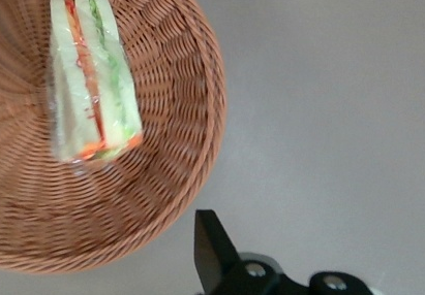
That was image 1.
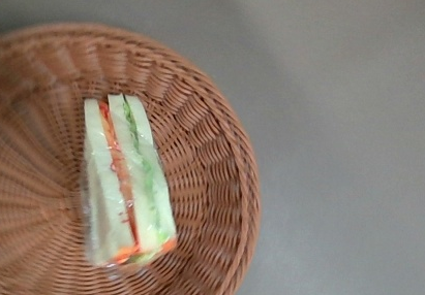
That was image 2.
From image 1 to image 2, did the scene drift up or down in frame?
down
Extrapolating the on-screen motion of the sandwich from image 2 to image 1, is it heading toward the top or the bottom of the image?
the top
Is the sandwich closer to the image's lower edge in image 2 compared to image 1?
yes
